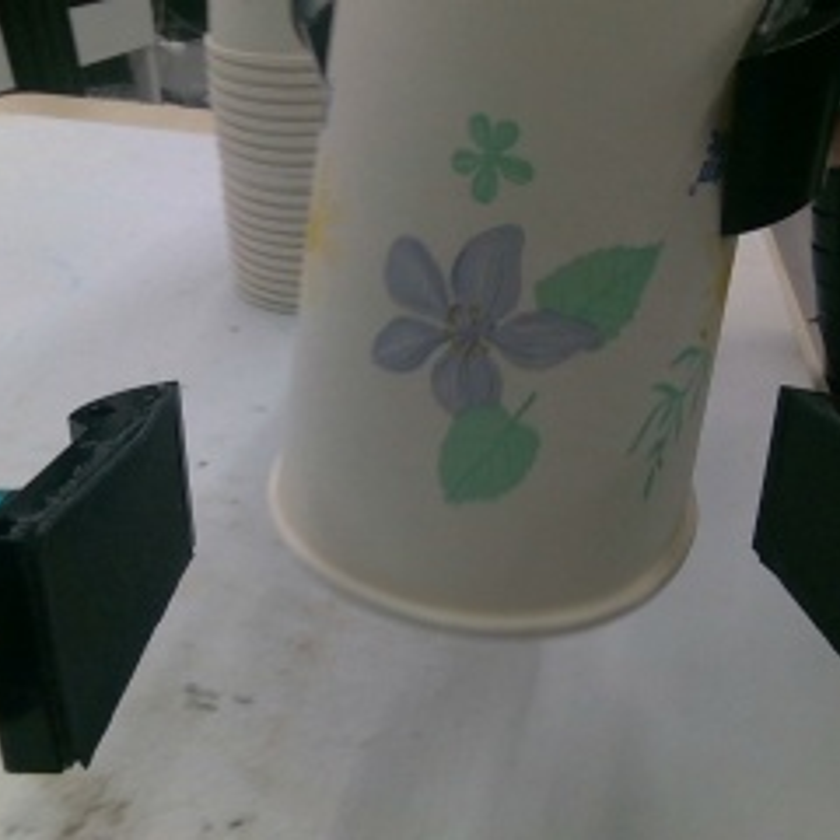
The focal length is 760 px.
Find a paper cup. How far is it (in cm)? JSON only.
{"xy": [516, 267], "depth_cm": 9.1}
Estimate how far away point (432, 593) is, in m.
0.109
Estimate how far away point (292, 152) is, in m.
0.276
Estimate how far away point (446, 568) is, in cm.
10.8
